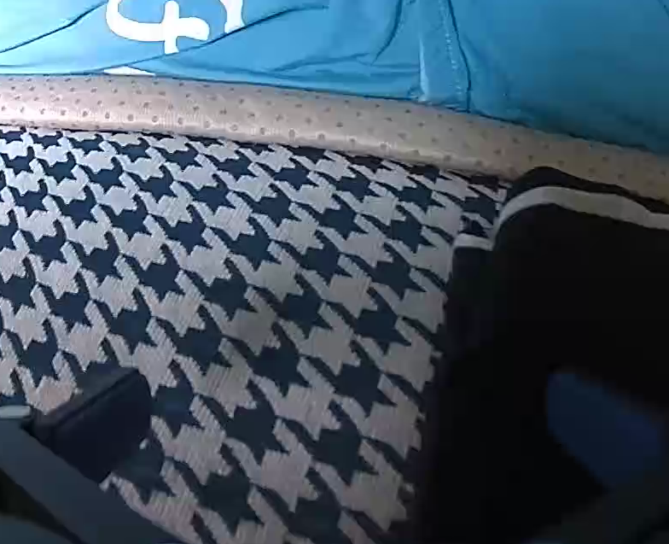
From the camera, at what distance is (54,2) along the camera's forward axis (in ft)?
0.940

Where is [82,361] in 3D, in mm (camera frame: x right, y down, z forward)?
(-79, 29, 188)

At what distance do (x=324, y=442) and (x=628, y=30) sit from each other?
0.204 meters

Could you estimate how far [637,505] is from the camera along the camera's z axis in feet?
0.216

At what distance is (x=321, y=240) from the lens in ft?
0.732

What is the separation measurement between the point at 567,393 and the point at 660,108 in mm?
180

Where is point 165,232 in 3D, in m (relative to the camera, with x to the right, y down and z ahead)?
(-0.062, -0.014, 0.226)

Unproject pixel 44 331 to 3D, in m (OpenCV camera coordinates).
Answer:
(-0.096, 0.021, 0.195)

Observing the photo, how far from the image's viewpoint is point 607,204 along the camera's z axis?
0.191 meters

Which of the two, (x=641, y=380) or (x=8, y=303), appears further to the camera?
(x=8, y=303)

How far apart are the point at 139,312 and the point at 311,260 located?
0.197 feet

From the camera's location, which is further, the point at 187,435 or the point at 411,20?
the point at 411,20

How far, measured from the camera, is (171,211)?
0.769 ft

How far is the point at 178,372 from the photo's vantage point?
0.186 metres

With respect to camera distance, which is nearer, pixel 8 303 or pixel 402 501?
pixel 402 501

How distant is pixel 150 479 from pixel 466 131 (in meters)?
0.180

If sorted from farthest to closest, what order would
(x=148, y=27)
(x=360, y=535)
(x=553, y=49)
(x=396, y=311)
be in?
(x=148, y=27)
(x=553, y=49)
(x=396, y=311)
(x=360, y=535)

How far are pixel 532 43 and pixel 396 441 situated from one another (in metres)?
0.173

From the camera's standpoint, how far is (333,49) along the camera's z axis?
0.874ft

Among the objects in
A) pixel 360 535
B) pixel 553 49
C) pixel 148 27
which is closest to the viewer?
pixel 360 535

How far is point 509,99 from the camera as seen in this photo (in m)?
0.259

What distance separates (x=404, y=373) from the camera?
7.28 inches

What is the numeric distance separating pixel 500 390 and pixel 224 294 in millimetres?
96
